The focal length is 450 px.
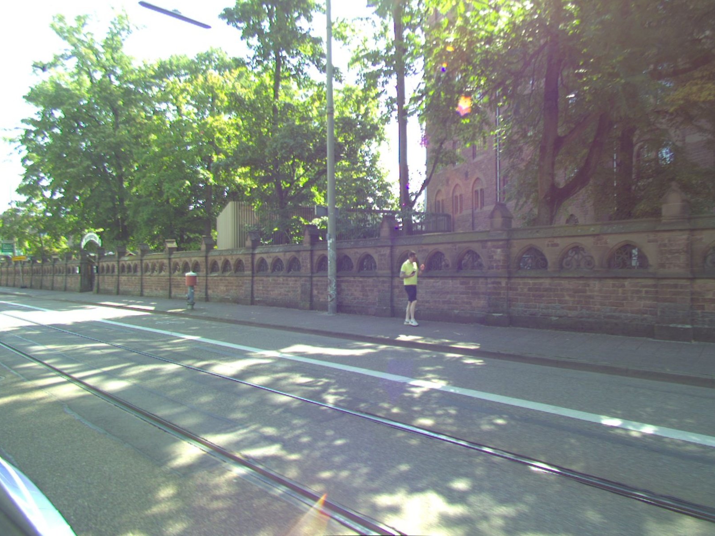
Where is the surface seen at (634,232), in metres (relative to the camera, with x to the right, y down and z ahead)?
(5.41, -0.69, 8.44)

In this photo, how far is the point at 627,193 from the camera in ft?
48.1

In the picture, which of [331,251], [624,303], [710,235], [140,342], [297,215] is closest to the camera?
[710,235]

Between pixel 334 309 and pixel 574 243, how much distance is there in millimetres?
7265

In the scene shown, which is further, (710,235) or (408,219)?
(408,219)

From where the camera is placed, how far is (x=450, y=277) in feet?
37.0

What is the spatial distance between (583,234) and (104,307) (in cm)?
1979

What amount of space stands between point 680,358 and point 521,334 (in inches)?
111

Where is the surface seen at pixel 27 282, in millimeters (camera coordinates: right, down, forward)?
(-30434, 1244, 42797)

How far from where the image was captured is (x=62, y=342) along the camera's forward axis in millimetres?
9732

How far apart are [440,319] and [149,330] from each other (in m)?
7.42

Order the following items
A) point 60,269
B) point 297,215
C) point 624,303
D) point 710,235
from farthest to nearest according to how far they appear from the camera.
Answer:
point 60,269, point 297,215, point 624,303, point 710,235

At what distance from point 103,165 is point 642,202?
33.6 meters

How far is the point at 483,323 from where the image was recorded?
10.5m

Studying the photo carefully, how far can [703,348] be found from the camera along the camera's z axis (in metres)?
7.06

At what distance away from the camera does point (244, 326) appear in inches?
495

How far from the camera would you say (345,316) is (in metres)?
13.1

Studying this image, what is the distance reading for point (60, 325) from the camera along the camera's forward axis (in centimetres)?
1300

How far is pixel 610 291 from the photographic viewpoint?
344 inches

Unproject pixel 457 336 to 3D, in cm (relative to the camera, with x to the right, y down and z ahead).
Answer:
(207, 137, 913)

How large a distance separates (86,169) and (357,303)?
29777 mm

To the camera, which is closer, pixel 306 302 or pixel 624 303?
pixel 624 303

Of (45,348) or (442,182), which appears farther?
(442,182)
